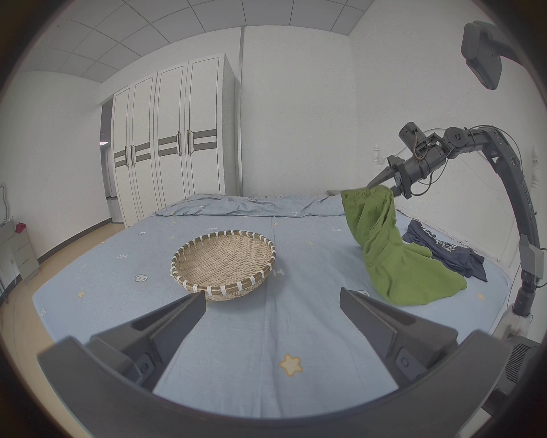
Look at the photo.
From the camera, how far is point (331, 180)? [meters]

About 1.861 meters from the camera.

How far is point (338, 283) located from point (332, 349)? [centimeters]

Just about 18.3 centimeters.

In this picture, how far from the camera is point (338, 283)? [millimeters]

Approximately 353 millimeters.

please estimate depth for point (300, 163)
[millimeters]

Roughly 1797 millimeters.

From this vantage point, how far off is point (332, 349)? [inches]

Somewhere near 7.6 inches.

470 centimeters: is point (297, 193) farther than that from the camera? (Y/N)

N.

